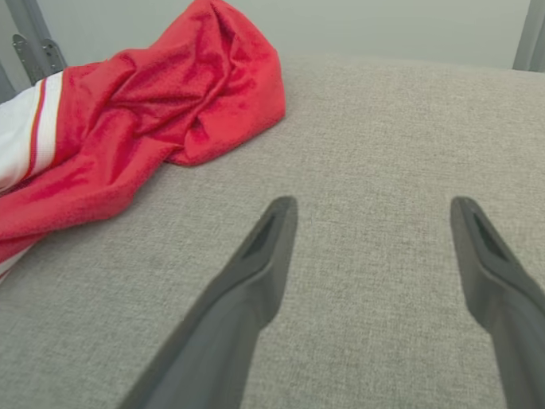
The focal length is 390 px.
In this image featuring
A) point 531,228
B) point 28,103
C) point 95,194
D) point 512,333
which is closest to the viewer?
point 512,333

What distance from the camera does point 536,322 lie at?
0.062 m

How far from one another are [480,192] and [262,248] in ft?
0.619

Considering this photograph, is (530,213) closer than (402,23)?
Yes

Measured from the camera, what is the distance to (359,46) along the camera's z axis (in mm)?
720

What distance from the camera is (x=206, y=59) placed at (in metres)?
0.300

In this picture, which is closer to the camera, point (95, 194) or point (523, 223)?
point (523, 223)

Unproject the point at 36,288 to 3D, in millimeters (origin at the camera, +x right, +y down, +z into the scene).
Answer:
(-118, 42, 227)

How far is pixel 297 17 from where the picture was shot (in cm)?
73.1

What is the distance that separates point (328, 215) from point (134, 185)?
11.6 centimetres

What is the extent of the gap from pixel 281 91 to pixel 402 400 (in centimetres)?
23.6

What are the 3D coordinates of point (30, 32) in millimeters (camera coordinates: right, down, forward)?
(-498, -361, 900)

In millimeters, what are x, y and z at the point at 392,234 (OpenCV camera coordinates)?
(67, 17, 211)

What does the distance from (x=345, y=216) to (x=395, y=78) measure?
7.89 inches

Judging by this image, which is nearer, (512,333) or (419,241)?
(512,333)

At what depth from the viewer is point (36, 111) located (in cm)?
28.8

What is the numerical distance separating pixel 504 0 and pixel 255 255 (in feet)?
2.405

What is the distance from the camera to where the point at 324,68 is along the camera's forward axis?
1.293 feet

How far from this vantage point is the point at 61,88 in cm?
30.3

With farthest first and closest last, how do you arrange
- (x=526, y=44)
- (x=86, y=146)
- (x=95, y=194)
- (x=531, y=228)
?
(x=526, y=44), (x=86, y=146), (x=95, y=194), (x=531, y=228)

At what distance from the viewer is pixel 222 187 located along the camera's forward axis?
0.260 metres

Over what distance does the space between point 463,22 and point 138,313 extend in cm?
69.6

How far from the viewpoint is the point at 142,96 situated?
0.277 m
